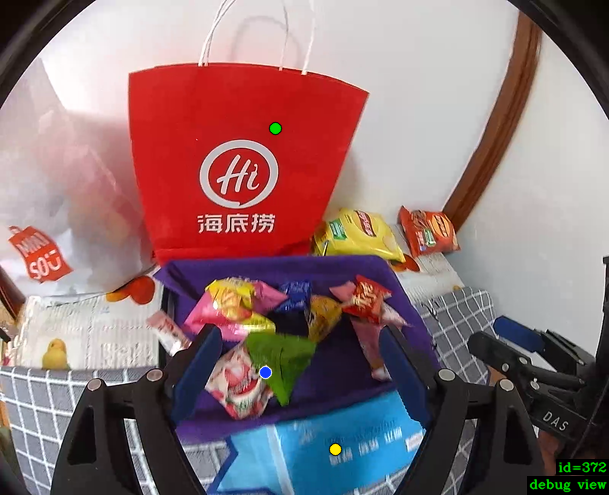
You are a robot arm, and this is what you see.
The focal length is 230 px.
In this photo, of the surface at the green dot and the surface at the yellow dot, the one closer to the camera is the surface at the yellow dot.
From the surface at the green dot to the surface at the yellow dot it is 298 mm.
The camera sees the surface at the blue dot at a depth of 206 mm.
